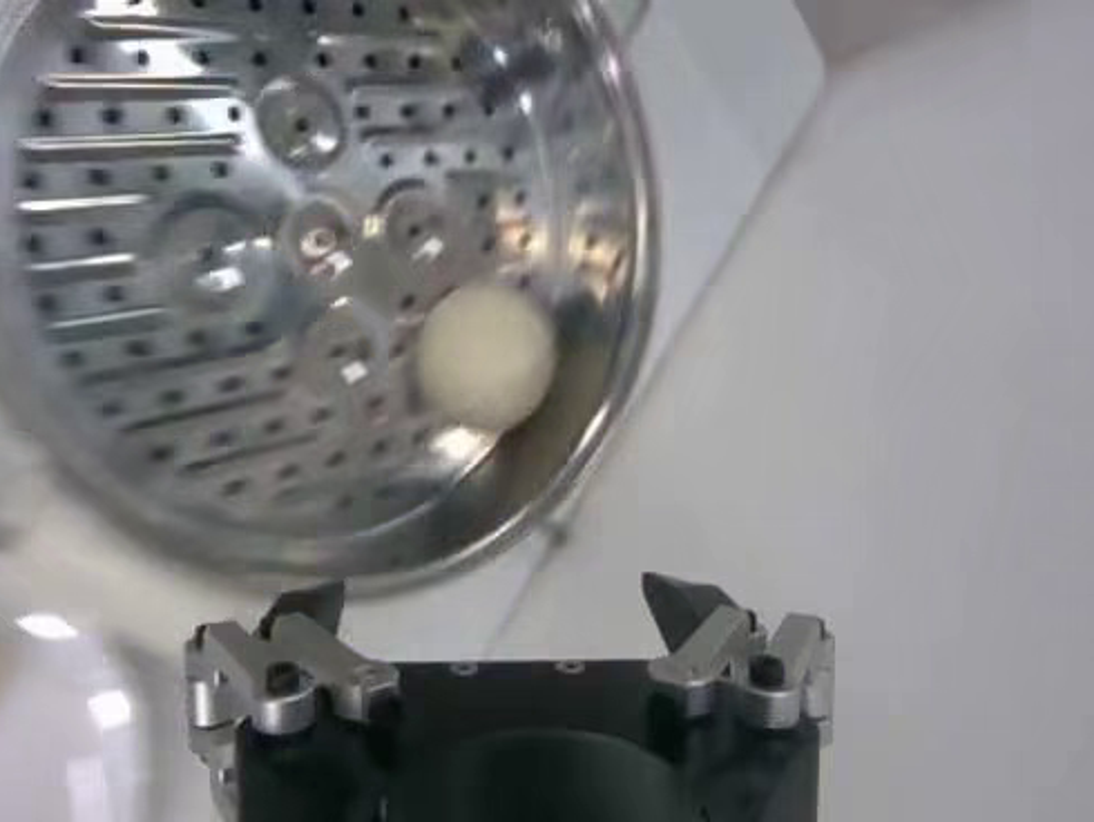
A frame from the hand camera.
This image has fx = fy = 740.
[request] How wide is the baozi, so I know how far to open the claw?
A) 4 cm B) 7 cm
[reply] B
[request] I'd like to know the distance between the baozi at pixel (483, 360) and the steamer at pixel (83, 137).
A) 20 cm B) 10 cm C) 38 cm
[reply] A
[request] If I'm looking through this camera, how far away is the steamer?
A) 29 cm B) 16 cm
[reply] A
